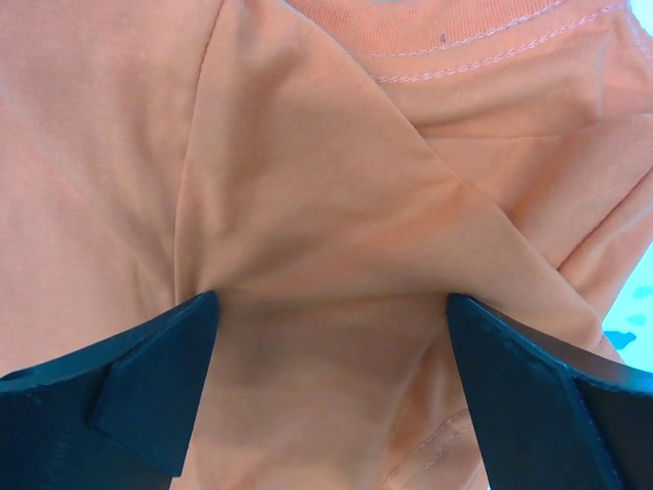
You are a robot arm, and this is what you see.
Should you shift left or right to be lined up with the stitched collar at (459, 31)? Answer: Right.
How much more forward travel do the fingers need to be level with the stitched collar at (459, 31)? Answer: 50 millimetres.
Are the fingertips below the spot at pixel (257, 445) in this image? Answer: No.
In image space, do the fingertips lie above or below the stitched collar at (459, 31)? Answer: Below.
